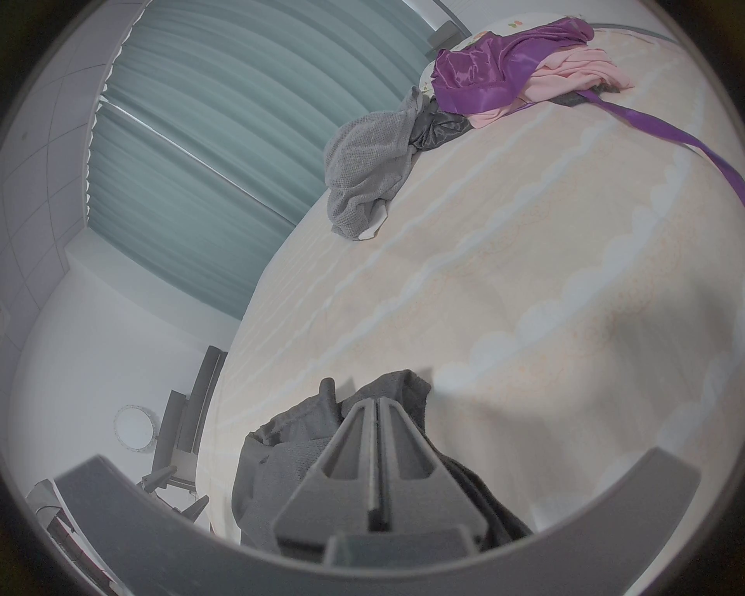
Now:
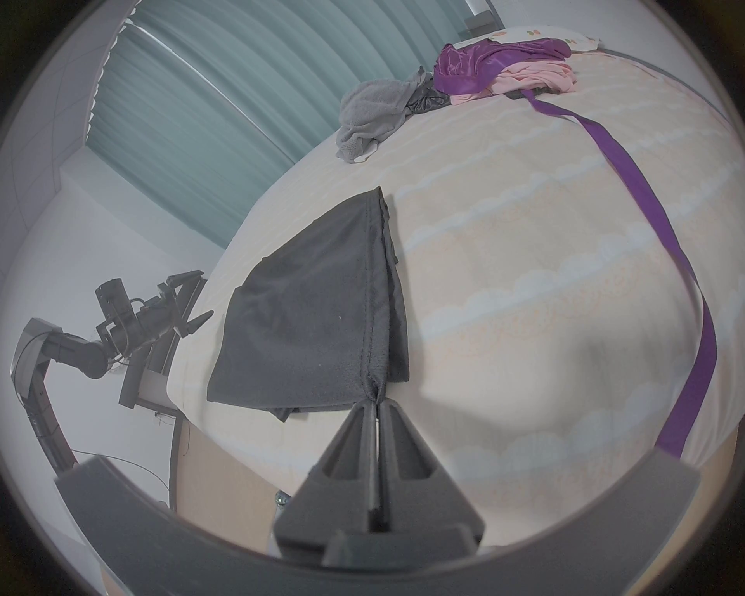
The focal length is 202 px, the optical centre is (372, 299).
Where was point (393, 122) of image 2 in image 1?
[399, 169]
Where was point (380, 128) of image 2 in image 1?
[383, 182]
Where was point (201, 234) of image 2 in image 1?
[215, 307]
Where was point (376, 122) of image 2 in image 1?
[376, 174]
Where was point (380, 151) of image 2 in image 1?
[394, 220]
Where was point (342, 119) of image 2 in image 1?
[330, 180]
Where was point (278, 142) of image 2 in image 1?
[273, 208]
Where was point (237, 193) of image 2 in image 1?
[243, 263]
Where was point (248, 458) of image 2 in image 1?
out of view
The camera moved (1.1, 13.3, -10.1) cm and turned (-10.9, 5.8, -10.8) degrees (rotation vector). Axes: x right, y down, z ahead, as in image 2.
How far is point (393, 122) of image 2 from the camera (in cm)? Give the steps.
In image 1: (399, 169)
Lens distortion: too large to triangulate
Depth ≈ 33.5 cm
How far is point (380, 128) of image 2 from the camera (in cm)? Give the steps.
In image 1: (383, 182)
Lens distortion: too large to triangulate
Depth ≈ 33.0 cm
